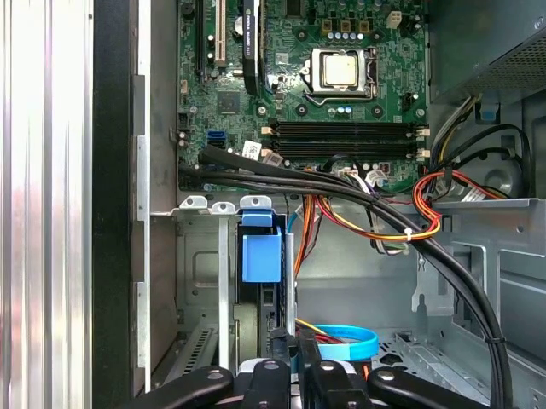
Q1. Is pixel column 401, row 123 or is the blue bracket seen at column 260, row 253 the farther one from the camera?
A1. Pixel column 401, row 123

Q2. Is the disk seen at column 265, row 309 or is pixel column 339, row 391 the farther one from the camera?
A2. The disk seen at column 265, row 309

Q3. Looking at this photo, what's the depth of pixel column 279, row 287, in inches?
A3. 7.6 inches

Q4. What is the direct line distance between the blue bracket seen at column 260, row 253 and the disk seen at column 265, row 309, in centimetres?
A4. 3.3 centimetres

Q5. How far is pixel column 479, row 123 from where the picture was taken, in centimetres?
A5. 34.4 centimetres

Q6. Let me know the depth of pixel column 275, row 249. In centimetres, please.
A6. 18.6 centimetres

